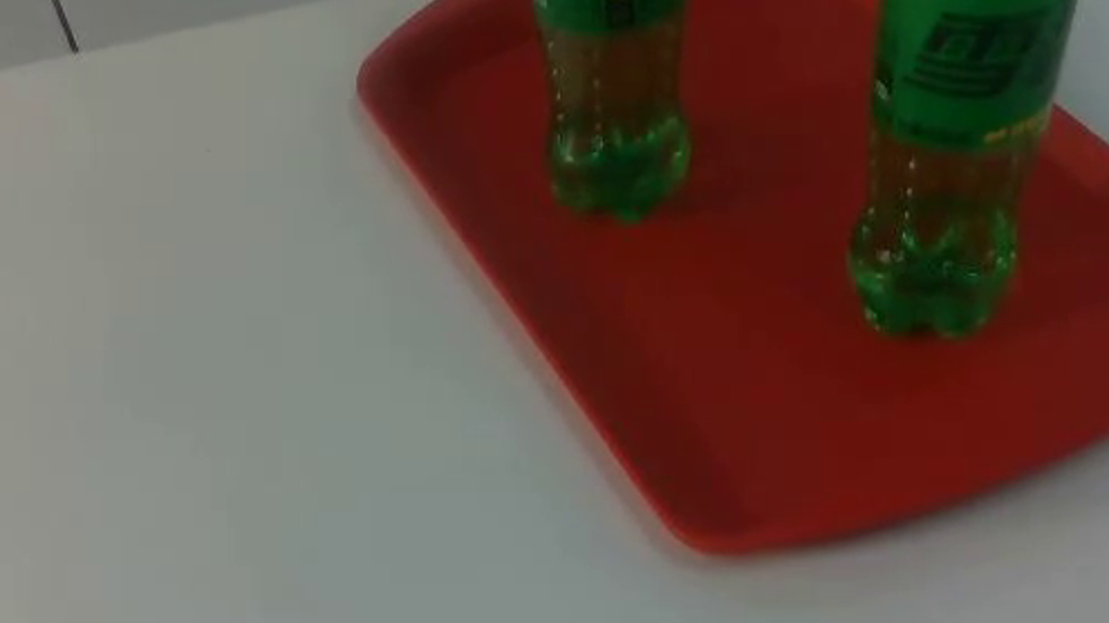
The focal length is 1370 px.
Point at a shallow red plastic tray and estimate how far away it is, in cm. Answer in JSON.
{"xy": [704, 332], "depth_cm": 54.5}
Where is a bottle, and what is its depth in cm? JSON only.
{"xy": [977, 7], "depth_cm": 41.8}
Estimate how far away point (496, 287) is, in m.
0.552
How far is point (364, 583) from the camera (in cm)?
48.5
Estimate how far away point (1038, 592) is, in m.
0.460
